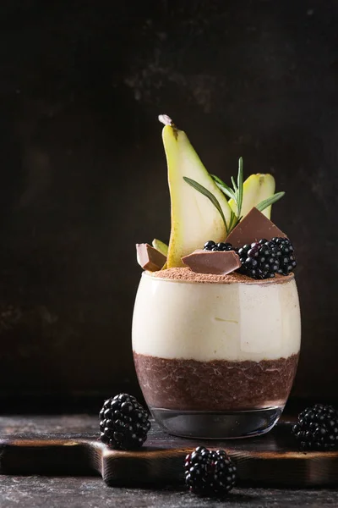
**Question:** What distance is point 31,385 from the camera at (cm)?
**Answer:** 75.1 cm

**Question:** What's the distance from my viewpoint to the blackberry on dark table located at 123,422 (cm)?
**Answer:** 58.2 cm

**Question:** I need to know: is the pear slice located at 189,200 over 78 cm from the camera?
**Answer:** Nope

**Question:** Which of the layered dessert in glass or point 130,246 is the shorter distance from the camera?
**Answer:** The layered dessert in glass

**Question:** how far away is the rosemary sprig located at 232,196 from the camera in this shot
[cm]
**Answer:** 62.6 cm

